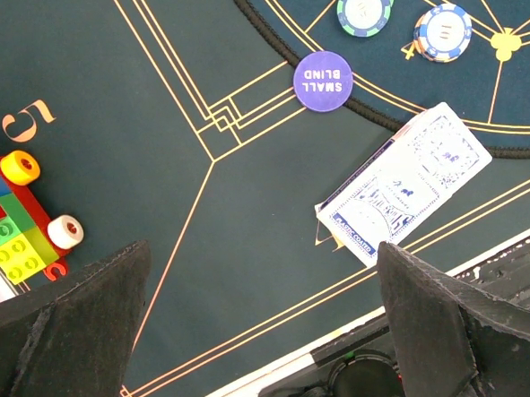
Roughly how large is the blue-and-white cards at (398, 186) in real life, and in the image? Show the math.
True span ≈ 13.7 cm
Edges: (336, 241), (467, 126)
Span in pixels = √((467 − 336)² + (241 − 126)²) = 174 px
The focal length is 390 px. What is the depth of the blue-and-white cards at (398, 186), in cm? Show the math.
Depth = focal length × true span / span in pixels = 390 × 13.7 / 174 = 30.7 cm
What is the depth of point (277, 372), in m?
0.363
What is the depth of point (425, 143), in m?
0.300
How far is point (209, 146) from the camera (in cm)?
32.5
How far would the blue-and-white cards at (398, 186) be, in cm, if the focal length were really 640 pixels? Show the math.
Depth = focal length × true span / span in pixels = 640 × 13.7 / 174 = 50.4 cm
